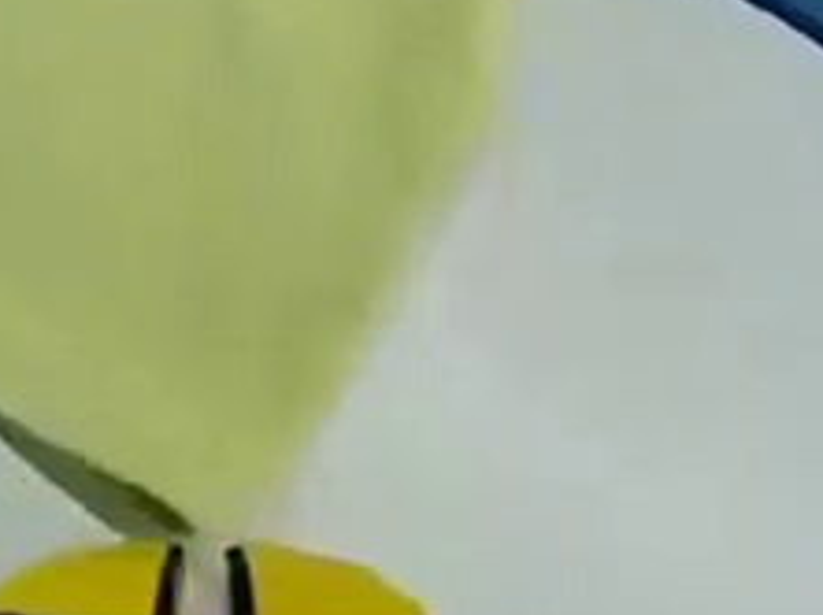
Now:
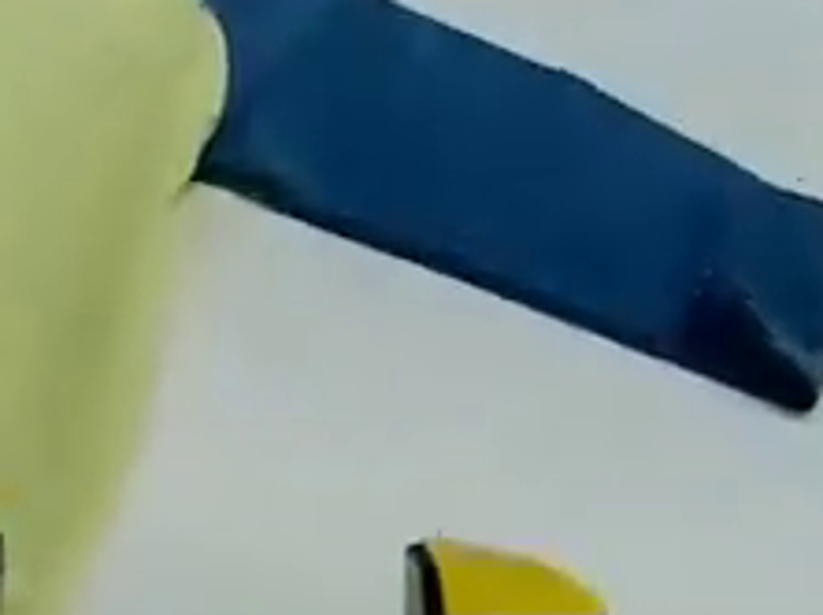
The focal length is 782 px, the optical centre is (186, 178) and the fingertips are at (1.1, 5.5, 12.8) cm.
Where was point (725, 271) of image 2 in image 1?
out of view
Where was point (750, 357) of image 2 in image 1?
out of view
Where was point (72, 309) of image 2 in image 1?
out of view
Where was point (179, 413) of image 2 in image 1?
[542, 87]
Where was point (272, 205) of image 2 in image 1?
out of view
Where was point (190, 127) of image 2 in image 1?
out of view
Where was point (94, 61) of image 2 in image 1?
out of view
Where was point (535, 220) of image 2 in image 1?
out of view
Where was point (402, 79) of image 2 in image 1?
out of view
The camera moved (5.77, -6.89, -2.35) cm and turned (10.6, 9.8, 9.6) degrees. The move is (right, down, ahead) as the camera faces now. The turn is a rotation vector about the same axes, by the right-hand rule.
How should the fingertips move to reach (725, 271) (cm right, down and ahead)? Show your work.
Same point in image 1: out of view, so can't triangulate
Estimated depth: about 21.6 cm
Right of the camera: about 18.0 cm
Down from the camera: about 3.1 cm
Offset = (right, down, depth) - fingertips = (18.0, 3.1, 21.6) - (1.1, 5.5, 12.8) = (16.9, -2.4, 8.8) cm
Would closing now pinch that exact spot? no
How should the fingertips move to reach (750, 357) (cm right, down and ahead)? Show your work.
Same point in image 1: out of view, so can't triangulate
Estimated depth: about 19.3 cm
Right of the camera: about 17.6 cm
Down from the camera: about 5.6 cm
Offset = (right, down, depth) - fingertips = (17.6, 5.6, 19.3) - (1.1, 5.5, 12.8) = (16.5, 0.1, 6.5) cm
Would closing now pinch that exact spot? no
